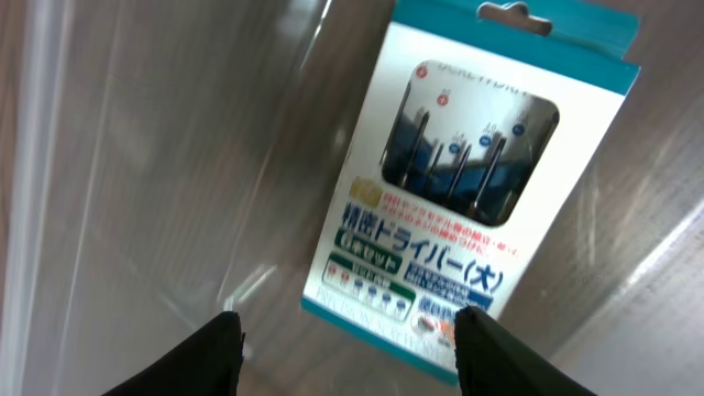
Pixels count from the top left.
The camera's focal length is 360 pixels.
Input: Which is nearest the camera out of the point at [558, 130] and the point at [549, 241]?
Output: The point at [558, 130].
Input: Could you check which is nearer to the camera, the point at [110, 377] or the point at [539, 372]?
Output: The point at [539, 372].
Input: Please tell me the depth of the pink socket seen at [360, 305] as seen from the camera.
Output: Not visible.
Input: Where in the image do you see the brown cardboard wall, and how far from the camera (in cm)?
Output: Not in frame.
